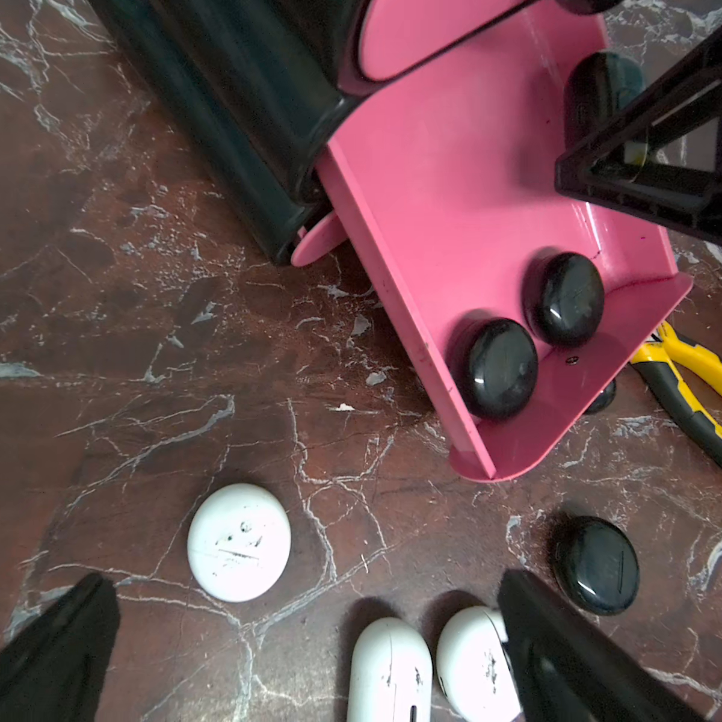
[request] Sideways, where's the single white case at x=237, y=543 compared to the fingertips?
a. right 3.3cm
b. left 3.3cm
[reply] b.
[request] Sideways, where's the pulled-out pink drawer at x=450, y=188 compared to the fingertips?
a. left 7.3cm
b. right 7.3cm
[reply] b.
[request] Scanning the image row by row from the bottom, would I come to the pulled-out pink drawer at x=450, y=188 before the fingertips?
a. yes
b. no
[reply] b.
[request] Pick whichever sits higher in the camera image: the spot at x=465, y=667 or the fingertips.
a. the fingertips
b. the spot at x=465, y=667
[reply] a.
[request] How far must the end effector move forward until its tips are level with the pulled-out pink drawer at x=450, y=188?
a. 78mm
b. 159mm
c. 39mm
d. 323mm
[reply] b.
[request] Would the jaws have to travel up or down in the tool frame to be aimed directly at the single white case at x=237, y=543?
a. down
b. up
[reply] a.
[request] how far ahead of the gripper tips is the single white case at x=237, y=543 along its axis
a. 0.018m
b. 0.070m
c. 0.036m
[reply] b.
